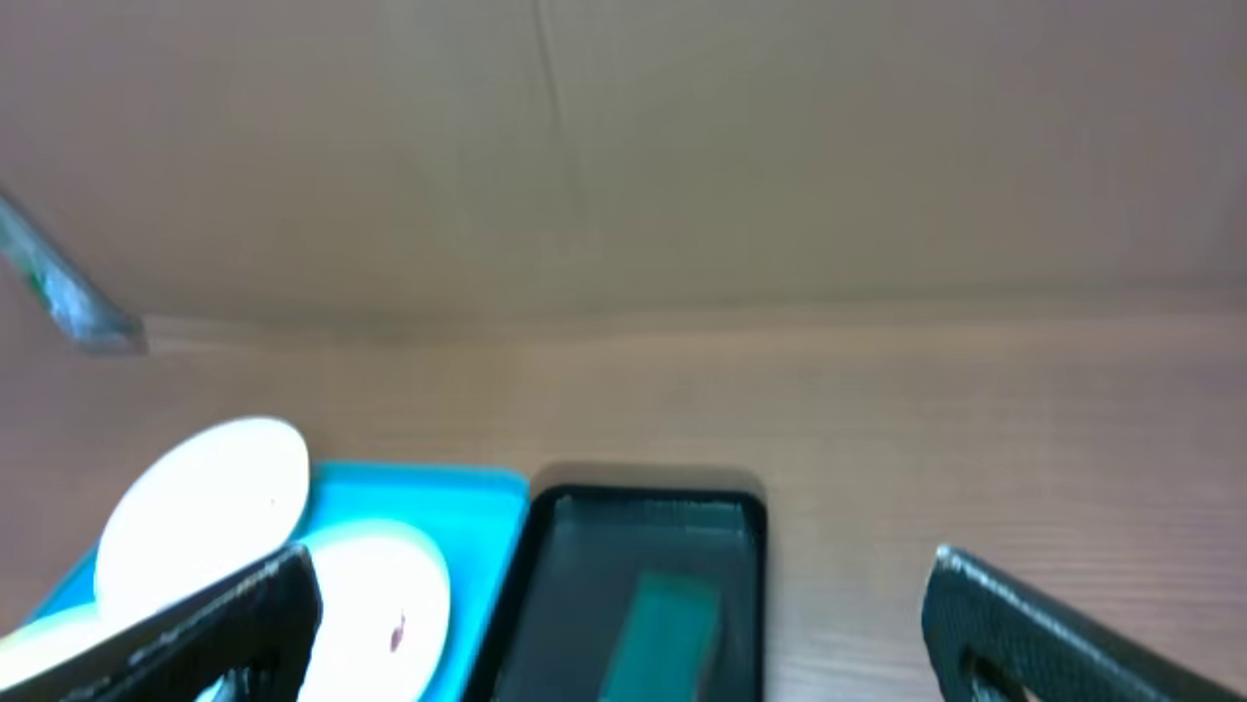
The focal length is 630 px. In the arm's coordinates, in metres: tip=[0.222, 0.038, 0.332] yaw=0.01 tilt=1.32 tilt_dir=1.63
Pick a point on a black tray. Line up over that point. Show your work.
Black tray: pixel (604, 535)
Where the gripper would land: below the picture
Offset right in the picture: about -0.071 m
Offset up in the picture: about 0.255 m
Picture right, in the arm's axes = (cos(yaw), sin(yaw)) = (cos(0.01), sin(0.01)) = (1.000, 0.010)
Picture up, in the arm's axes = (-sin(yaw), cos(yaw)) = (-0.010, 1.000)
Move = offset right * picture right + offset up * picture up = -0.071 * (1.000, 0.010) + 0.255 * (-0.010, 1.000) = (-0.074, 0.254) m
Target = tip + move = (0.222, 0.038) + (-0.074, 0.254) = (0.148, 0.292) m
Length of the move = sqrt((-0.074)^2 + 0.254^2) = 0.265 m
Lined up before moving (within 0.02 m)? 0.265 >= 0.02, so no
